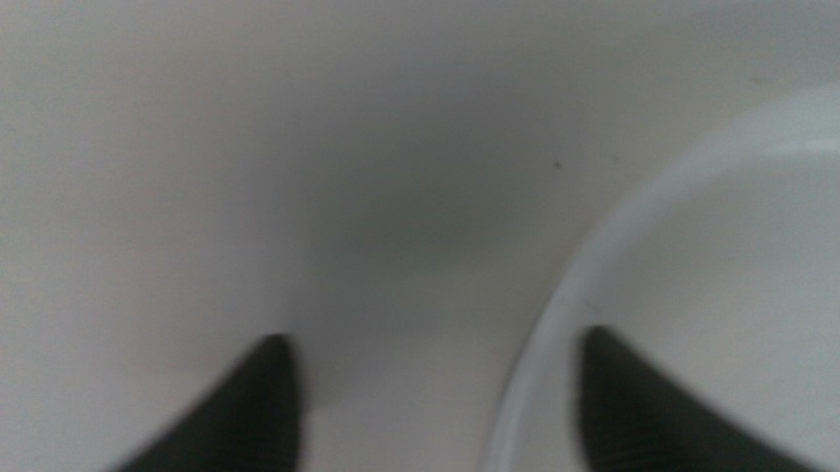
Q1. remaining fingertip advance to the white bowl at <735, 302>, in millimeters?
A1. Roughly 13 millimeters

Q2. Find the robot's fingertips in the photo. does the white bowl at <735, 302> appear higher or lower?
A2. Higher

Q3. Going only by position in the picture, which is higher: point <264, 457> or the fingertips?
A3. The fingertips

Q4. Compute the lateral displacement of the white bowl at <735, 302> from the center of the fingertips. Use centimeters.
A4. 6.3 centimeters to the right

